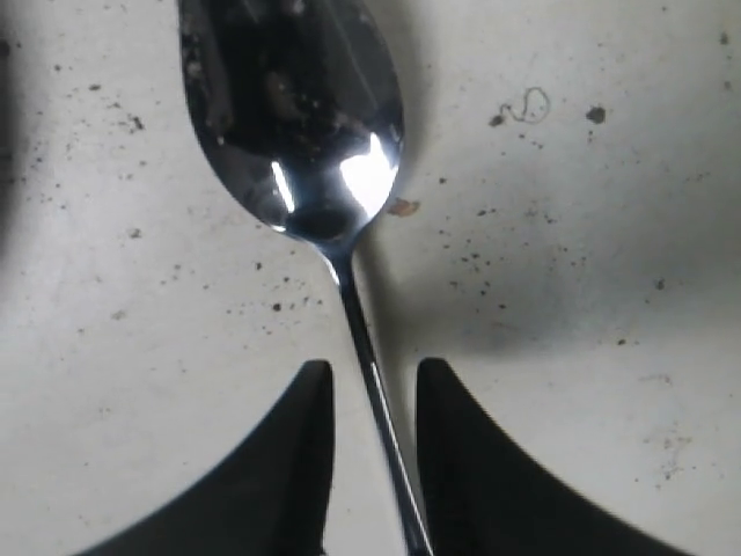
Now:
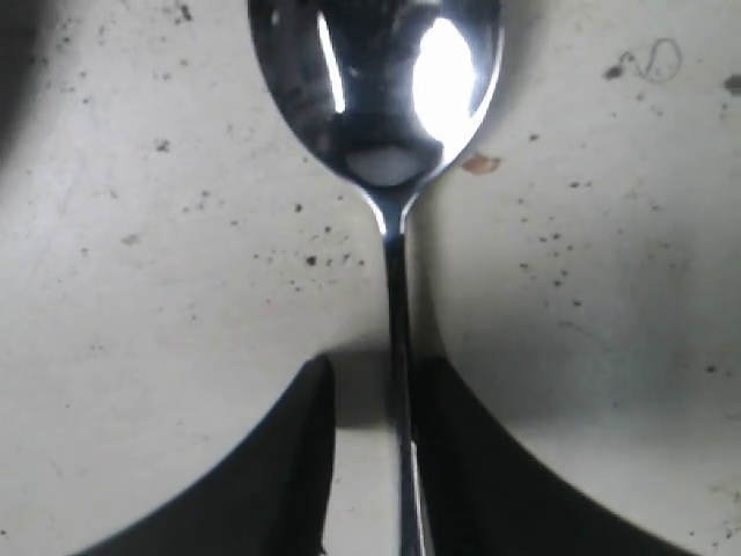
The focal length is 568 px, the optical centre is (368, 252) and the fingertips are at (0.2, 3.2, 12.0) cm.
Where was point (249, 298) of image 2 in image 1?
[229, 347]
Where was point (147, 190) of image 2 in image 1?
[127, 272]
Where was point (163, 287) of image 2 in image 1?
[154, 350]
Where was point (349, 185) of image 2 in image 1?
[298, 241]
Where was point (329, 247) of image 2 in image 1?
[290, 293]
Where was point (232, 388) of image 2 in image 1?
[226, 425]
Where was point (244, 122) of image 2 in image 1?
[201, 203]
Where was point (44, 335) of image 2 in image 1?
[56, 406]
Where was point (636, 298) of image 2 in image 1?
[549, 294]
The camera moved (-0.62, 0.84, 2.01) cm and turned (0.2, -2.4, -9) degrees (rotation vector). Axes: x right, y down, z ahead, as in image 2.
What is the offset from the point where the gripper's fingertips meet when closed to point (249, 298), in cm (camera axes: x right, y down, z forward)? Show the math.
Match in image 1: (229, 347)
Lens distortion: small
With the camera's turn undone = (229, 347) rotated by (-0.2, 2.4, 9) degrees = (241, 327)
Parallax in y = 327 - 298 = 29 px
Pixels from centre = 327 - 252 = 75 px
Depth = (focal length × move down - pixels from centre × move ahead) / parallax = (568 × 0.84 - 75 × 2.01) / 29 = (477.12 - 150.75) / 29 = 326.37 / 29 = 11.3 cm
Right of the camera = (x - centre x) × depth / focal length = (249 - 368) × 11.3 / 568 = -2.4 cm
Down from the camera = (y - centre y) × depth / focal length = (298 - 252) × 11.3 / 568 = 0.9 cm
Offset = (right, down, depth) - fingertips = (-2.4, 0.9, 11.3) - (0.2, 3.2, 12.0) = (-2.6, -2.3, -0.7) cm
Between the fingers? no
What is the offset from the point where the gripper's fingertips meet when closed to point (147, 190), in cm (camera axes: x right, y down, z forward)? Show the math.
Match in image 1: (127, 272)
Lens distortion: small
With the camera's turn undone = (127, 272) rotated by (-0.2, 2.4, 9) degrees = (154, 238)
Parallax in y = 238 - 190 = 48 px
Pixels from centre = 238 - 252 = -14 px
Depth = (focal length × move down - pixels from centre × move ahead) / parallax = (568 × 0.84 - (-14) × 2.01) / 48 = (477.12 - (-28.14)) / 48 = 505.26 / 48 = 10.5 cm
Right of the camera = (x - centre x) × depth / focal length = (147 - 368) × 10.5 / 568 = -4.1 cm
Down from the camera = (y - centre y) × depth / focal length = (190 - 252) × 10.5 / 568 = -1.1 cm
Offset = (right, down, depth) - fingertips = (-4.1, -1.1, 10.5) - (0.2, 3.2, 12.0) = (-4.3, -4.3, -1.5) cm
Between the fingers? no
